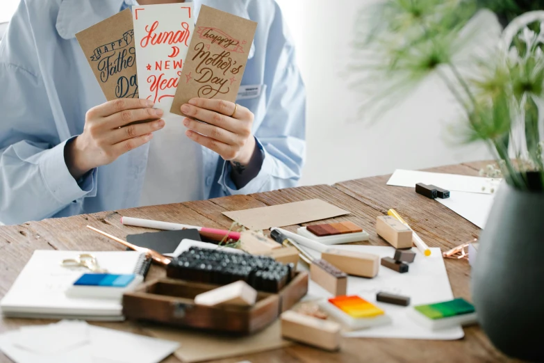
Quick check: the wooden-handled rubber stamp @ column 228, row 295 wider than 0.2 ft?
No.
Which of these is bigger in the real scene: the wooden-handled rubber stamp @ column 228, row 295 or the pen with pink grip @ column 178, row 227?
my pick is the pen with pink grip
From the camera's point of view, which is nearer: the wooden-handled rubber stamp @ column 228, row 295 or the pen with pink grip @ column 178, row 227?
The wooden-handled rubber stamp is in front.
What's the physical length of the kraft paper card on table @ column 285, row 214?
0.6 ft end to end.
